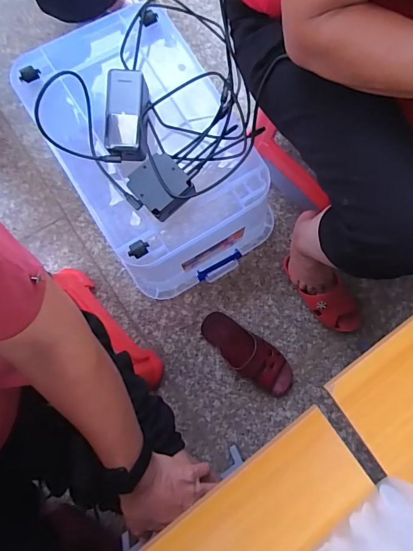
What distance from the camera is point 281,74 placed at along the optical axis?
0.44 meters

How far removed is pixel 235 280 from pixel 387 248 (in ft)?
1.63

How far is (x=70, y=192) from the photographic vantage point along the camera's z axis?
2.921 ft

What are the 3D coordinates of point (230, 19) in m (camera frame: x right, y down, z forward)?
(0.037, -0.341, 0.502)

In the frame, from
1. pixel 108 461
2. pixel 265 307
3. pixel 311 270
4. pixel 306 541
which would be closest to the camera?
pixel 306 541

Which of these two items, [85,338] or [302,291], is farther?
[302,291]

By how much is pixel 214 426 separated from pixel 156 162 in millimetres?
557

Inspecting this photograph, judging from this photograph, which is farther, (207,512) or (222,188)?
(222,188)

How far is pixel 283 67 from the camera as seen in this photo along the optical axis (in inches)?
17.27

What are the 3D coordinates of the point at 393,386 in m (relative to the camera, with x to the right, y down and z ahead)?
(0.187, 0.109, 0.356)

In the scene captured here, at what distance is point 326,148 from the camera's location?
1.362 feet

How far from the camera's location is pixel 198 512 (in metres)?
0.35

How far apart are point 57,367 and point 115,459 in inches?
5.26

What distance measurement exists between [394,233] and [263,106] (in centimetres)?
25.7

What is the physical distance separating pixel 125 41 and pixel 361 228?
0.53 metres

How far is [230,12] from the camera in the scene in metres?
0.49

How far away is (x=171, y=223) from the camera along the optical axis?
0.64 m

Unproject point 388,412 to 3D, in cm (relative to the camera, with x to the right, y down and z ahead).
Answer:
(18.1, 13.3, 35.5)

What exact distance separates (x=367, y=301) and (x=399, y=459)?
21.36 inches

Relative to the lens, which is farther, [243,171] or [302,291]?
[302,291]

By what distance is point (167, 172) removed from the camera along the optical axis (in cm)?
58.9

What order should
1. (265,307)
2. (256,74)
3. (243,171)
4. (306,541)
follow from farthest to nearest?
(265,307)
(243,171)
(256,74)
(306,541)

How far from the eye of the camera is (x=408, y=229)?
371mm
